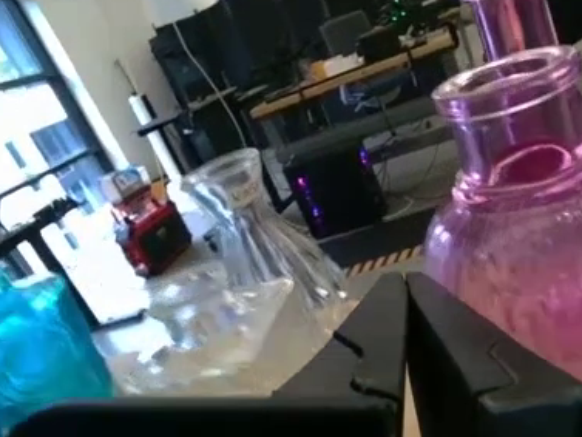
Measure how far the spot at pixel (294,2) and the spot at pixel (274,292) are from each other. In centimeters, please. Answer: Estimated: 372.1 cm.
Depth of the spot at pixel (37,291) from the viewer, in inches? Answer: Approximately 11.6 in.
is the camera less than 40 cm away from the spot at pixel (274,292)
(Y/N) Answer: Y
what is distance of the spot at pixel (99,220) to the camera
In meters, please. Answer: Somewhere near 4.157 m.
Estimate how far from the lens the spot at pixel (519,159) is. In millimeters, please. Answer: Maybe 124 mm.
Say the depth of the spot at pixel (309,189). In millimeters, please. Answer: It's roughly 2953 mm from the lens.
